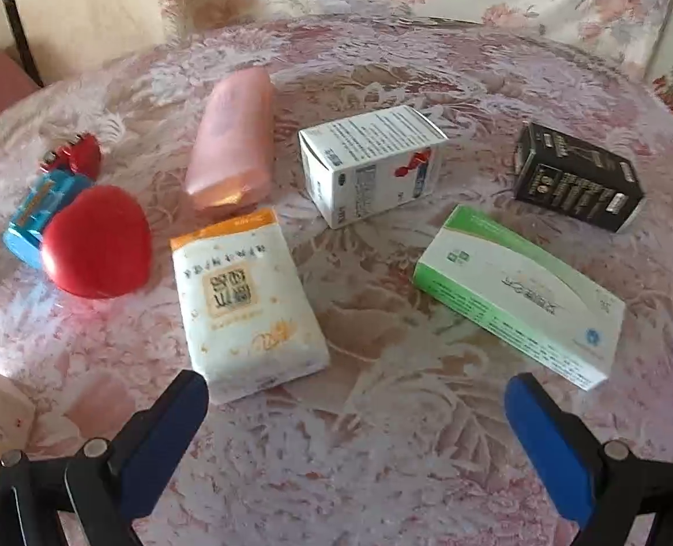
> I need the depth offset of the spot at 311,254 relative to the spot at 500,284, please. Use cm. Number only.
3.3
> I need the depth offset of the spot at 112,25 relative to the spot at 221,466, please. Use cm. Number only.
43.5
> I need the depth offset of the spot at 361,113 relative to the spot at 361,206, please. Use cm. Number only.
7.0
> I need the depth offset of the spot at 596,234 relative to the red heart seen at 96,241, please. Use cm. Number only.
3.2
